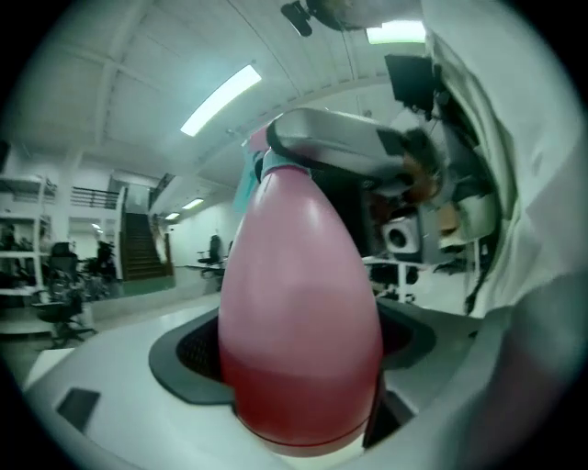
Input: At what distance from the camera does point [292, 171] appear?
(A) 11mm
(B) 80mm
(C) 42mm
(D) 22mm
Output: B
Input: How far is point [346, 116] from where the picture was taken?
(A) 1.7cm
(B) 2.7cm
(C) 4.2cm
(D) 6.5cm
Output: D
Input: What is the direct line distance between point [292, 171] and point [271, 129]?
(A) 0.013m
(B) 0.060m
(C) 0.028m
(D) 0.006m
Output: C
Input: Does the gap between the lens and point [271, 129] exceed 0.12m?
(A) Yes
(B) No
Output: B
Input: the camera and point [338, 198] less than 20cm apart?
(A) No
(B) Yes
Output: B
